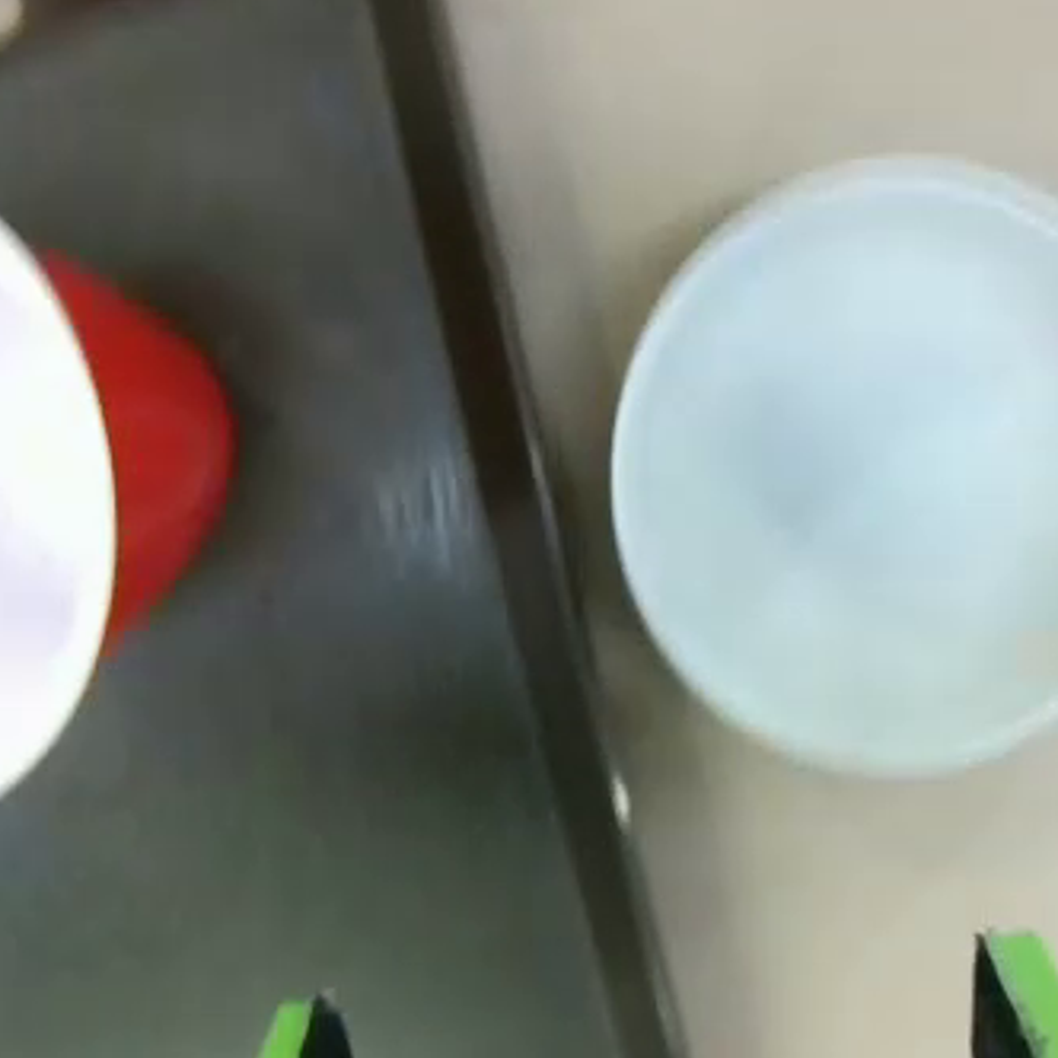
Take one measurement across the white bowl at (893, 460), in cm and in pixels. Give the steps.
True span ≈ 13.9 cm
Edge pixels: (898, 160), (898, 775)
Span in pixels = 775 - 160 = 615 px
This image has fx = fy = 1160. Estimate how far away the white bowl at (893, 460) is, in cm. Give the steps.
Distance from the camera = focal length · true span / span in pixels = 1160 · 13.9 / 615 = 26.2 cm
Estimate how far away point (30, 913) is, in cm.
27.5
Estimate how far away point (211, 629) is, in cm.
26.3
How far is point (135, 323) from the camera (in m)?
0.220
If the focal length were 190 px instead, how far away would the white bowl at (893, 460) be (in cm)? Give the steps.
Distance from the camera = focal length · true span / span in pixels = 190 · 13.9 / 615 = 4.3 cm
